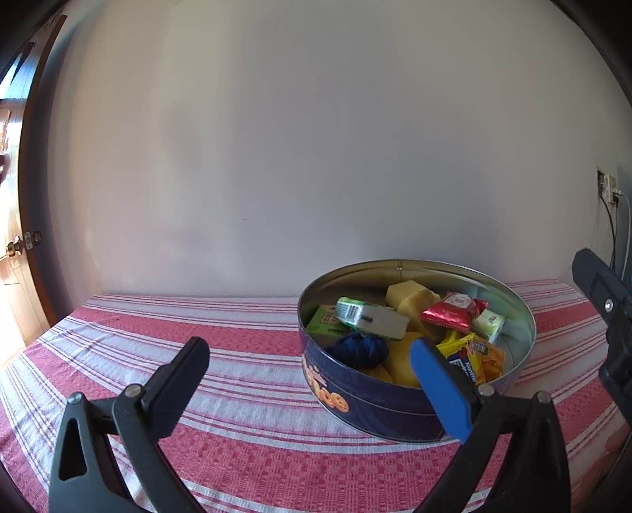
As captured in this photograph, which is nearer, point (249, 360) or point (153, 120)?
point (249, 360)

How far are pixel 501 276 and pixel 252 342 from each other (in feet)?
1.50

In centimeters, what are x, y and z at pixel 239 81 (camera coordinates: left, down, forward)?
(11.7, -31.4, 30.0)

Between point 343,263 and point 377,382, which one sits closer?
point 377,382

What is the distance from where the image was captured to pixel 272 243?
1.280 ft

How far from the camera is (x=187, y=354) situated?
84mm

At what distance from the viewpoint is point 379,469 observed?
0.407 feet

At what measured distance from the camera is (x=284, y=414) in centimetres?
18.5

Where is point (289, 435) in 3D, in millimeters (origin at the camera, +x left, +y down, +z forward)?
(17, 134, 163)

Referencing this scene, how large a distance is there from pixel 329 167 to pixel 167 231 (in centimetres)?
31.8

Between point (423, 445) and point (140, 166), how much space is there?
0.59m

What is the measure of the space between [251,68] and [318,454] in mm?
507

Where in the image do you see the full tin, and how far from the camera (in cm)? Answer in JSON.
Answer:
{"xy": [418, 410], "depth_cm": 12.4}

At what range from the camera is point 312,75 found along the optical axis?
289 millimetres

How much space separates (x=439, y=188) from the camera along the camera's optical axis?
0.33 m

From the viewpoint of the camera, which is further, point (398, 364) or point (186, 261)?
point (186, 261)

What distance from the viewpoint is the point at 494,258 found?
0.35 m

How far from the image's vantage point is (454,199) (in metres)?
0.33
